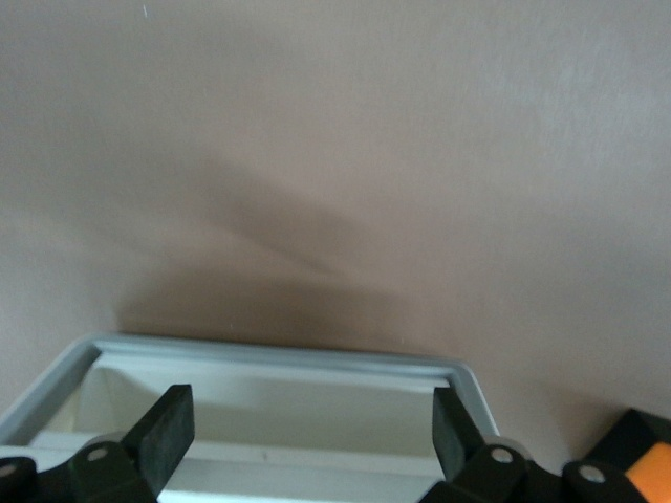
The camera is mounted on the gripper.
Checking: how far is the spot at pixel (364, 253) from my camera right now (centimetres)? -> Roughly 26.6 cm.
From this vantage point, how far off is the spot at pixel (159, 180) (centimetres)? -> Roughly 25.2 cm.
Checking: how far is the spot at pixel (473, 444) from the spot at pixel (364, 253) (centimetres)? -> Roughly 16.4 cm.
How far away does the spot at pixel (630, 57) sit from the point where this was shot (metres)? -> Roughly 0.209 m.
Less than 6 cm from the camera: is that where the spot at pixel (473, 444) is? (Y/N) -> N.
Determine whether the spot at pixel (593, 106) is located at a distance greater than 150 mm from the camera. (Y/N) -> Y.
